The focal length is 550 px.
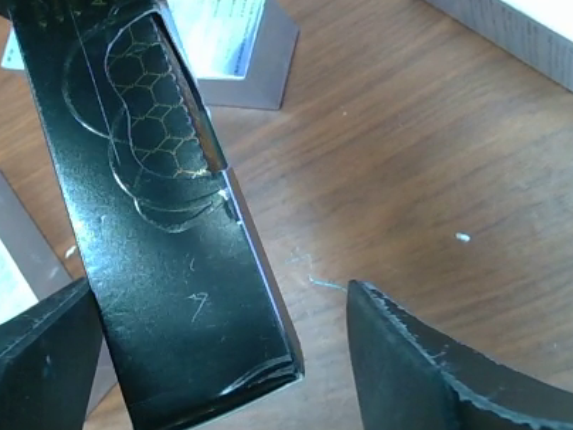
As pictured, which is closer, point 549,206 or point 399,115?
point 549,206

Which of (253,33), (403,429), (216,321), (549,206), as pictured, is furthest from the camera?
(253,33)

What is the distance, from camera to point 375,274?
23.9 centimetres

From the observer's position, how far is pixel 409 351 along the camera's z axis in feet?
0.320

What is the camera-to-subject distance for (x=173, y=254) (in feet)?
0.430

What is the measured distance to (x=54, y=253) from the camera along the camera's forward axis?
31.6 cm

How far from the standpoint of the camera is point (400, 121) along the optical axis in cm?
24.7

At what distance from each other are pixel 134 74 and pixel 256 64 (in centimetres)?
11.2

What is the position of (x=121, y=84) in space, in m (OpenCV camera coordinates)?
(-0.043, -0.034, 0.140)

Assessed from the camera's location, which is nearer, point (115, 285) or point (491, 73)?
point (115, 285)

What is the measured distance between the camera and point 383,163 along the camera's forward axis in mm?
247

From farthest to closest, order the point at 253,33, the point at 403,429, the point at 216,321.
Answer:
the point at 253,33
the point at 216,321
the point at 403,429

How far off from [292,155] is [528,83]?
0.105m

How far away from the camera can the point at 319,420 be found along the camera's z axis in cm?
23.7

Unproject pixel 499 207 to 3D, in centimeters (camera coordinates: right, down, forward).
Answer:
(8.5, -0.3, 22.4)

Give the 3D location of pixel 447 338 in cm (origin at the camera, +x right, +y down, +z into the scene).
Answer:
(3.0, 2.3, 10.5)

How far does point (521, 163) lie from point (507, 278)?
0.151 ft

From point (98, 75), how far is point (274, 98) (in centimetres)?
13.3

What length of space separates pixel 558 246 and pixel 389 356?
136 millimetres

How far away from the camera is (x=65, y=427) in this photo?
4.57 inches

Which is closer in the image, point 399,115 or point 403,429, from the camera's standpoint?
point 403,429

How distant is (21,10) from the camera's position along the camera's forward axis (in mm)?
145

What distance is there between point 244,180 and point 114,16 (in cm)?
13.7
